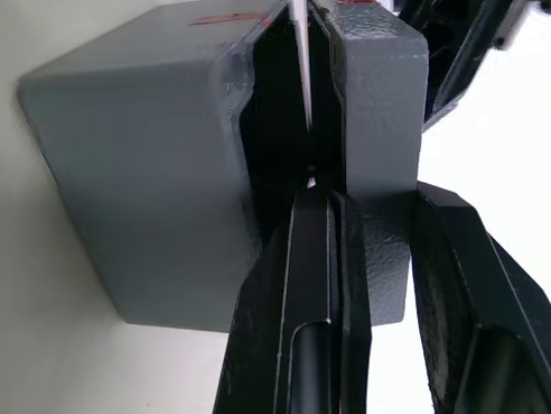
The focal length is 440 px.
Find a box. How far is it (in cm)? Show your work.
Pixel: (152, 183)
Endpoints: (51, 170), (418, 151)
Apparent size = sqrt((418 - 51)**2 + (170 - 151)**2) = 367 px
True size ~ 7.2 cm
Distance from the camera = focal length * true size / apparent size = 440 * 7.2 / 367 = 8.6 cm
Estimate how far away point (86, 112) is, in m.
0.082
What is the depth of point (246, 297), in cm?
6.5
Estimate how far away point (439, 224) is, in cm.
7.3
